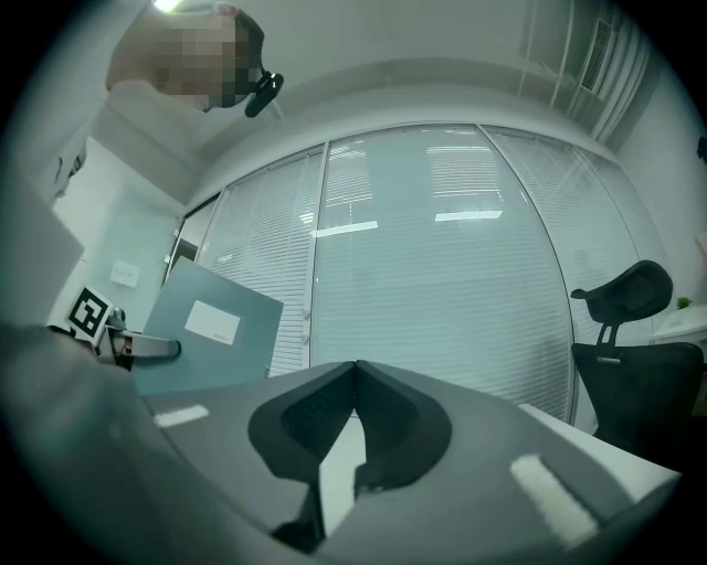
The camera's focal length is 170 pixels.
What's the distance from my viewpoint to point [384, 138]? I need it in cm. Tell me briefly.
In this image, the depth of point [384, 138] is roughly 87.8cm.
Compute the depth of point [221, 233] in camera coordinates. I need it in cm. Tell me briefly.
From where the picture was taken, point [221, 233] is about 104.9cm away.
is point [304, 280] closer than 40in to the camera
Yes
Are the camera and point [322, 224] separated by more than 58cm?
Yes
